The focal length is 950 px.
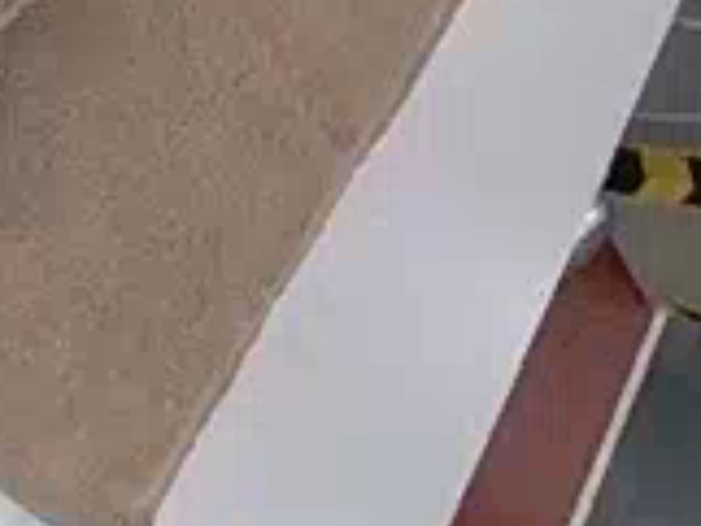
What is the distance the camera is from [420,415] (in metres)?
0.53

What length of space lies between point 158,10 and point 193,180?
66 millimetres

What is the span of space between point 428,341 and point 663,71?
2.14 metres

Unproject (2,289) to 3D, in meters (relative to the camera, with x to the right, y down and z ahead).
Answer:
(-0.115, 0.009, 0.300)

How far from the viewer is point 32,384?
317 millimetres

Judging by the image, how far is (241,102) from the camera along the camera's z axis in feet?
1.20

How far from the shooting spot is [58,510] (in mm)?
339

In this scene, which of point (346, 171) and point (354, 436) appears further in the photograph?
point (354, 436)

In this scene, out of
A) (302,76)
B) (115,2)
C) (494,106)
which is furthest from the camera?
(494,106)

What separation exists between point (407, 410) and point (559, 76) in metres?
0.21

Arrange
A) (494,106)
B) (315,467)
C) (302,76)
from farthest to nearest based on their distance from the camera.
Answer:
(494,106) > (315,467) > (302,76)

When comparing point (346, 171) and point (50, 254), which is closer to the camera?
point (50, 254)

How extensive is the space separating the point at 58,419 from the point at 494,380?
0.31 m

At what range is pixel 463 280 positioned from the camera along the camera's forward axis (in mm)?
537

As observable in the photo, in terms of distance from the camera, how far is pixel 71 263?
320 millimetres

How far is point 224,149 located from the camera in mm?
363

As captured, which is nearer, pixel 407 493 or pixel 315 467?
pixel 315 467

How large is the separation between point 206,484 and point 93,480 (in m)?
0.07

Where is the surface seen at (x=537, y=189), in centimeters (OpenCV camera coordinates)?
(10.5, -4.4, 58.1)

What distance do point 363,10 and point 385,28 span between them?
0.058 ft

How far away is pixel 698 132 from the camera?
2.36m

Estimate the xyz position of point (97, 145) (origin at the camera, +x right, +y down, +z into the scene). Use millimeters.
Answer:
(-88, -41, 318)

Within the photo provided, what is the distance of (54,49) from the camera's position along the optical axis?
0.974ft
